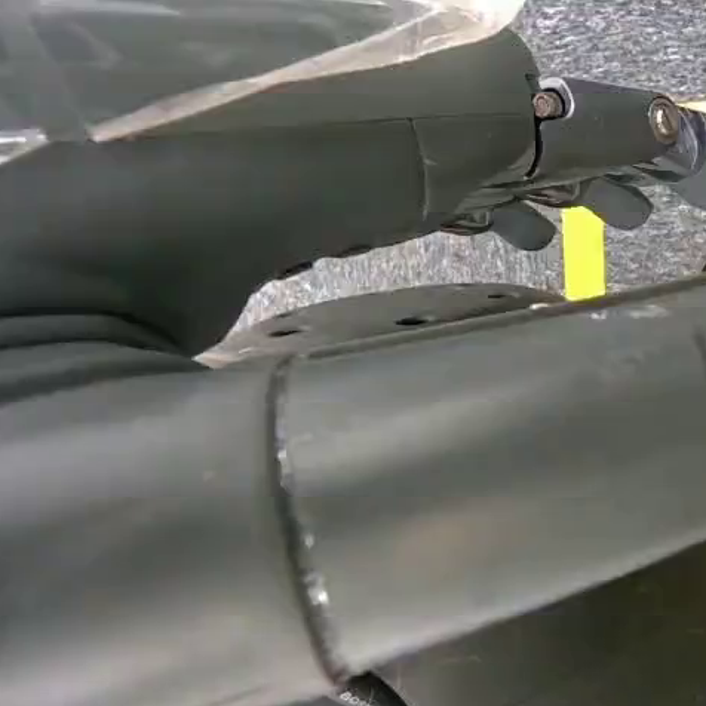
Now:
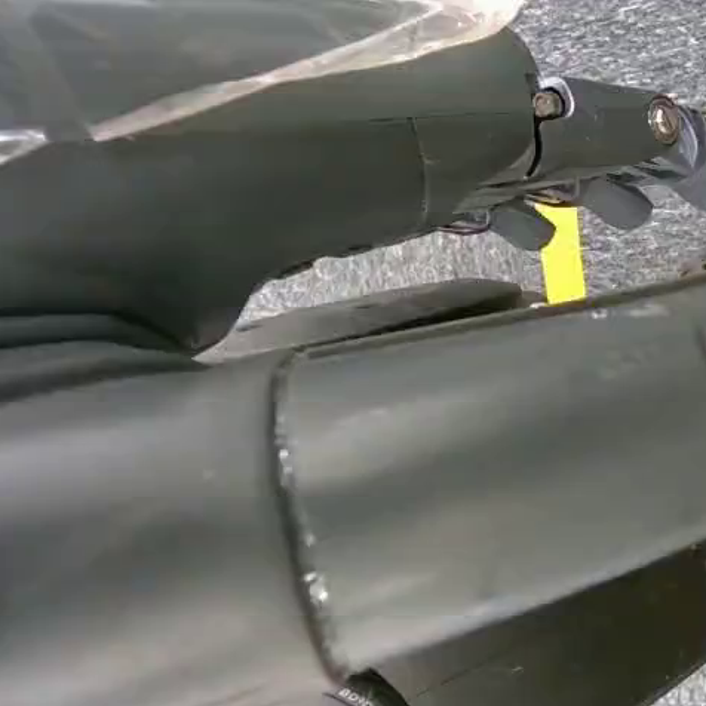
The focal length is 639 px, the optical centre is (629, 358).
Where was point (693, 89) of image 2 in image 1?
out of view
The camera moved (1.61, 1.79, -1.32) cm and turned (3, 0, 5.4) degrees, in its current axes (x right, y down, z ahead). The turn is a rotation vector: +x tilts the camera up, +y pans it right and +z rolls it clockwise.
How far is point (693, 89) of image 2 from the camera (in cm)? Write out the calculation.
Match in image 1: out of view, so can't triangulate
Depth ~ 65.0 cm
